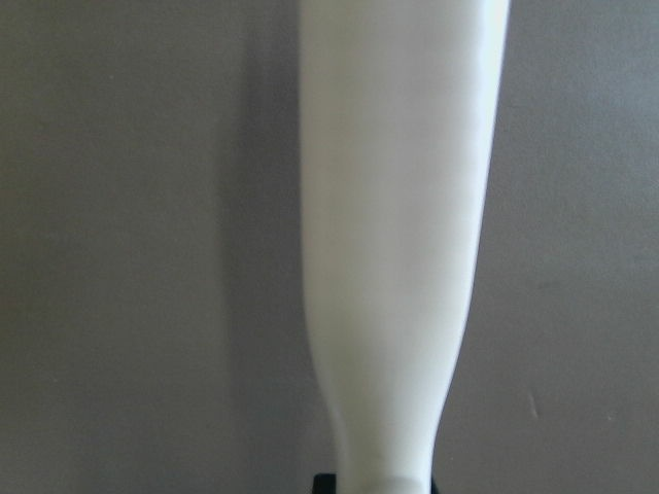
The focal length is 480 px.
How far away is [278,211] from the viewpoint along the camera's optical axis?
21.6 centimetres

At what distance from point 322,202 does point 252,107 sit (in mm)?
84

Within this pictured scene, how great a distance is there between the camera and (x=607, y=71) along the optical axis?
0.714ft

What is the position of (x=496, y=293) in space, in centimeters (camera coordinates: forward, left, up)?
(23.8, -8.3, -2.4)

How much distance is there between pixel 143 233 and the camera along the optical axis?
21.2cm

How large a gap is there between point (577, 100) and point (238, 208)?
163 millimetres

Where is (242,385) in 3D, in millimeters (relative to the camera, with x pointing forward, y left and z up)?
(235, 43, -69)

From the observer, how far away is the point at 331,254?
140 millimetres

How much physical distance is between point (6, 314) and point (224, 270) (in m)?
0.10

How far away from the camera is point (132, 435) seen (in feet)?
0.77

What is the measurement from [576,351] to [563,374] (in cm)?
1.4

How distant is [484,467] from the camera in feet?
0.86

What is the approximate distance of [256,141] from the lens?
0.683 feet

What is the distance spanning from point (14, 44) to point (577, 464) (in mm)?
344

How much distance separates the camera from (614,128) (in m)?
0.22

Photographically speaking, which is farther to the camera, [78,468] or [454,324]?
[78,468]

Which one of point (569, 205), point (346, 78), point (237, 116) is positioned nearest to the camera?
point (346, 78)

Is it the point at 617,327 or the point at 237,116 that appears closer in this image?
the point at 237,116

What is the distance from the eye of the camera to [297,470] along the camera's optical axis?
0.819 ft

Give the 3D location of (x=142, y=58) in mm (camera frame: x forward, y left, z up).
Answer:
(195, 77, 77)

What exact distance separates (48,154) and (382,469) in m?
0.18

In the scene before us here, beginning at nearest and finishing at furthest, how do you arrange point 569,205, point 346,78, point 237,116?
point 346,78
point 237,116
point 569,205

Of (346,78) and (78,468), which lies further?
(78,468)
